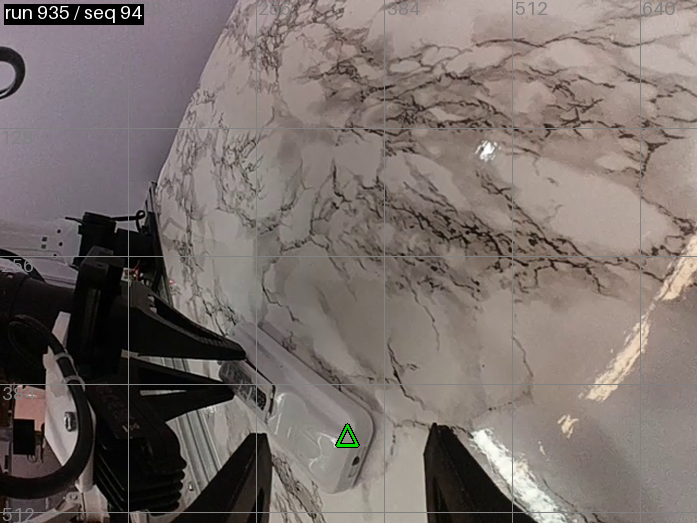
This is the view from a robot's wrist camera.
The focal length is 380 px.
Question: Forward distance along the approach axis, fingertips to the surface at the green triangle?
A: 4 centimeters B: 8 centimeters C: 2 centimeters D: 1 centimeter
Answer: A

